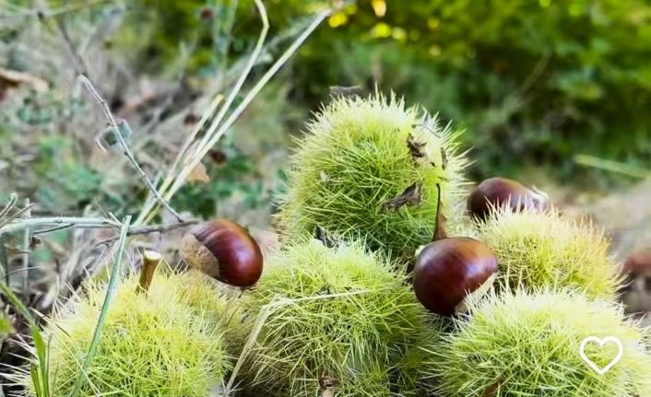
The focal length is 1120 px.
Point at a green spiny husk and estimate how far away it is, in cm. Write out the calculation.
Pixel: (372, 174)
Opposite edges: (286, 189), (465, 159)
Size in the image = √((465 − 286)² + (189 − 159)²) = 181 px
Physical size ≈ 6.5 cm
Depth = focal length × physical size / size in the image = 1120 × 6.5 / 181 = 40.2 cm
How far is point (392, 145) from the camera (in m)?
0.40
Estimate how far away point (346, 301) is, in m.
0.35
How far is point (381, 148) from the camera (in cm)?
40.2
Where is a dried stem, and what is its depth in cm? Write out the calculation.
Pixel: (125, 146)
Opposite edges: (81, 75), (177, 220)
Size in the image = √((177 − 81)² + (220 − 75)²) = 174 px
Physical size ≈ 6.2 cm
Depth = focal length × physical size / size in the image = 1120 × 6.2 / 174 = 39.9 cm
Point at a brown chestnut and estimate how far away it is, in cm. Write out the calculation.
Pixel: (453, 274)
Opposite edges: (416, 296), (491, 250)
Size in the image = √((491 − 416)² + (296 − 250)²) = 88 px
Physical size ≈ 2.7 cm
Depth = focal length × physical size / size in the image = 1120 × 2.7 / 88 = 34.4 cm
